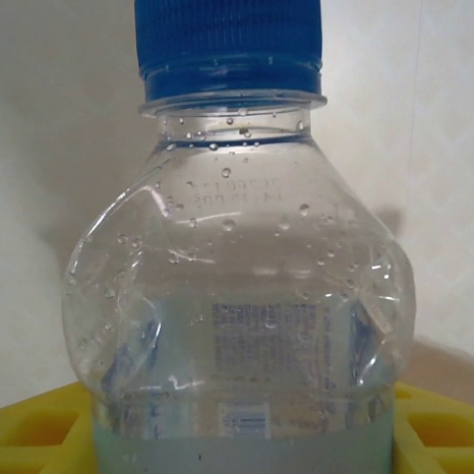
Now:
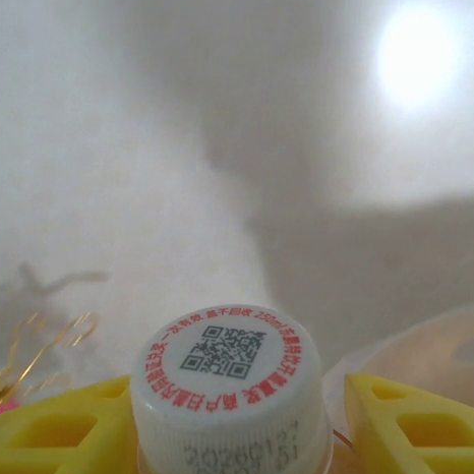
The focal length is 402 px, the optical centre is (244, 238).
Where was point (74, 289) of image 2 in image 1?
out of view
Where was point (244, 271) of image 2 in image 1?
[38, 288]
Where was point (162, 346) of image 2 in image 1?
moved
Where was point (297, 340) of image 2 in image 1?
moved
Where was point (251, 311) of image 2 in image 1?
moved
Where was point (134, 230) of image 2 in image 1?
out of view
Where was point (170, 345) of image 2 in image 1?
moved
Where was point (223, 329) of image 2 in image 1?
moved
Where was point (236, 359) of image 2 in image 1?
moved
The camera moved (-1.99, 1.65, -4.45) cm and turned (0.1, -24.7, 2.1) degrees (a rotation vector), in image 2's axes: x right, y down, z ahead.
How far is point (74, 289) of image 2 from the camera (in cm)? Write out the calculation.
In image 1: out of view, so can't triangulate
Depth by eye ≈ 61.8 cm
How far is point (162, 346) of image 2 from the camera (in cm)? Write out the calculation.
In image 1: it moved, so can't triangulate
Depth by eye ≈ 7.2 cm
